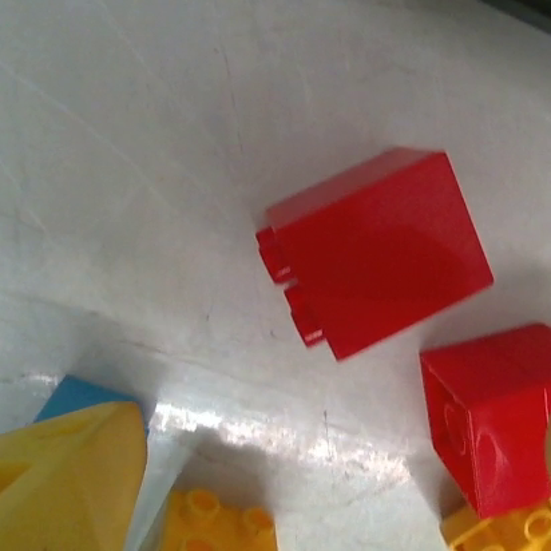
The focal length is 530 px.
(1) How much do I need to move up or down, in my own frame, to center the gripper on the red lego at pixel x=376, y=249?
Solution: Up: 0.02 m.
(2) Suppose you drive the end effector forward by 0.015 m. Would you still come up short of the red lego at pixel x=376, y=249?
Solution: Yes.
